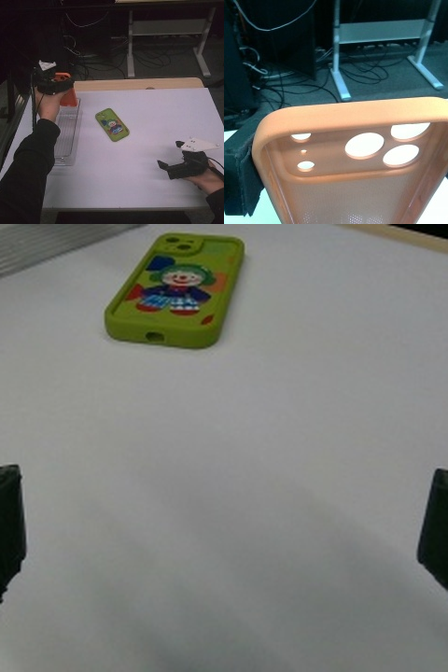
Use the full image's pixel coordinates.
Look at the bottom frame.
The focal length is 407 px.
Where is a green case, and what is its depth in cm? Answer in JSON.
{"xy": [172, 288], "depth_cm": 28.7}
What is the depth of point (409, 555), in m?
0.157
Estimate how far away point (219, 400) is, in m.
0.222
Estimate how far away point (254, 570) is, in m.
0.156
